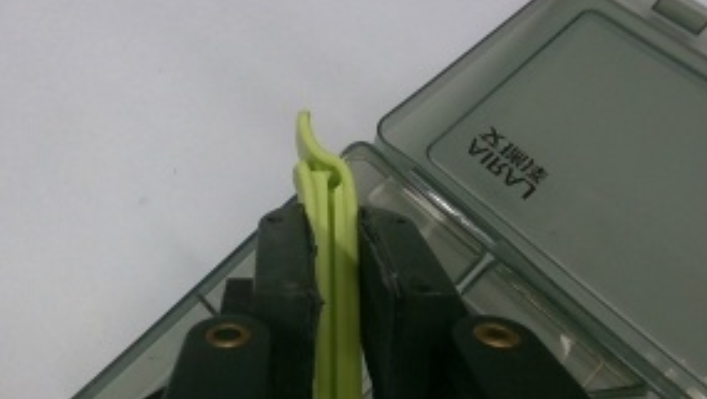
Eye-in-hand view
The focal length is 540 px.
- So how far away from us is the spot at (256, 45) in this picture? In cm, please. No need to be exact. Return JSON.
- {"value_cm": 22}
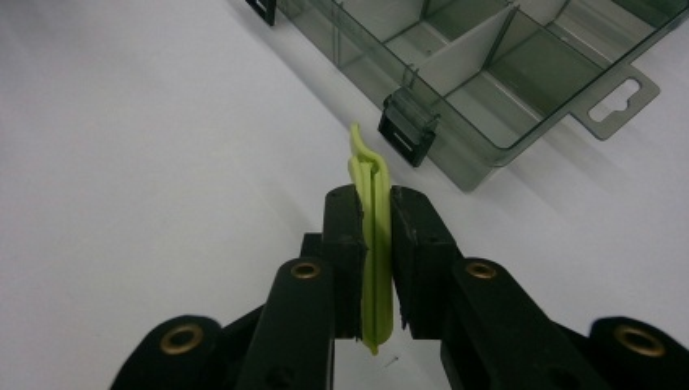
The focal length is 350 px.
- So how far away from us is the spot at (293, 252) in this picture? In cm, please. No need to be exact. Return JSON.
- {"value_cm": 15}
